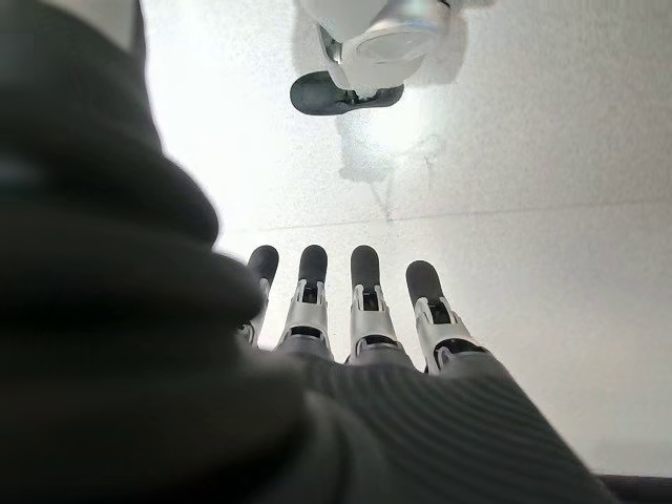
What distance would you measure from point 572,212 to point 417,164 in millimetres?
284

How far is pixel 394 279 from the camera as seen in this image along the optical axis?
0.667 metres

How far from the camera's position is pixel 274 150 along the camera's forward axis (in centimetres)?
60.0

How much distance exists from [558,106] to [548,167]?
0.094 metres

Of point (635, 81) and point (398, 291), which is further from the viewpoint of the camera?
point (398, 291)

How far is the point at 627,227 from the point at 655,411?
56.1cm

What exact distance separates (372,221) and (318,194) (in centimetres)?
11.8

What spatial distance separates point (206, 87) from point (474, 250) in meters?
0.587

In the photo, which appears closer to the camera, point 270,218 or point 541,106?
point 541,106

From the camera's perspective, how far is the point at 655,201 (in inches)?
20.26

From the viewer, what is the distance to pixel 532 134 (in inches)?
19.54

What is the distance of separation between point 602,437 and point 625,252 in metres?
0.562

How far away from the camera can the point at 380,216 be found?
23.88 inches

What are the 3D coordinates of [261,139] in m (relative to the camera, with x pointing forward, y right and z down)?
(0.594, -0.092, -0.222)

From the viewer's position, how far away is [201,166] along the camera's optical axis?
643 millimetres

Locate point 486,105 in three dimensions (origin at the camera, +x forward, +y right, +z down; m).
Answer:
(0.488, 0.277, -0.235)

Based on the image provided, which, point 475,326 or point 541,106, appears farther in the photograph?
point 475,326

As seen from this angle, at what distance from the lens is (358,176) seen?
1.899 ft

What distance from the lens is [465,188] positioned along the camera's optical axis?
1.810ft

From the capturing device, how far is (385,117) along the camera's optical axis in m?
0.523

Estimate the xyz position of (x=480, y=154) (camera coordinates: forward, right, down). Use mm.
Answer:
(523, 285, -168)
